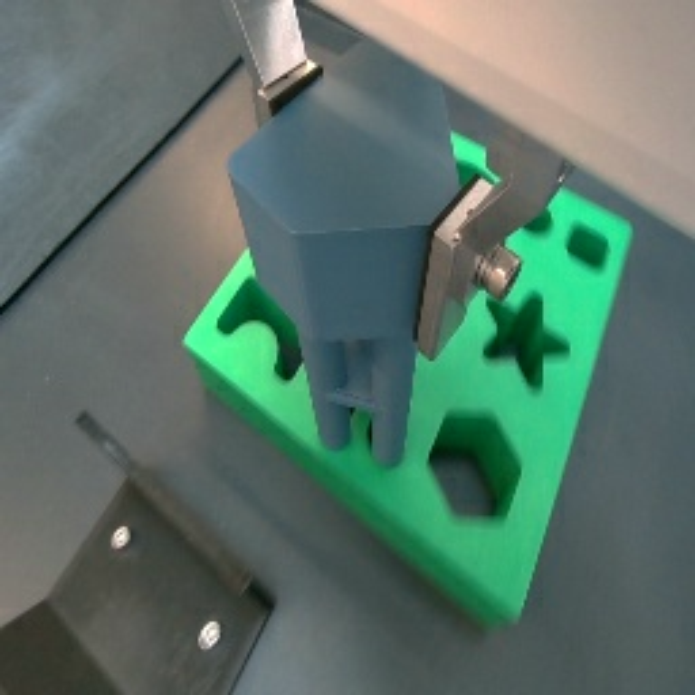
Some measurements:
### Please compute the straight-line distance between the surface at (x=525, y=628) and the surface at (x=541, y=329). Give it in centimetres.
Approximately 13.9 centimetres.

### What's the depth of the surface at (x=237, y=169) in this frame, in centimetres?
It's about 13.2 centimetres away.

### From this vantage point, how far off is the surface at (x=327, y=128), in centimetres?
I'd estimate 13.6 centimetres.

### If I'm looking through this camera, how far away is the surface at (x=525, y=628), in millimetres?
I'd estimate 250 millimetres.

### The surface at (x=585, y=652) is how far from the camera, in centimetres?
Its depth is about 24.5 centimetres.

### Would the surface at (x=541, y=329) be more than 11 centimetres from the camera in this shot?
yes

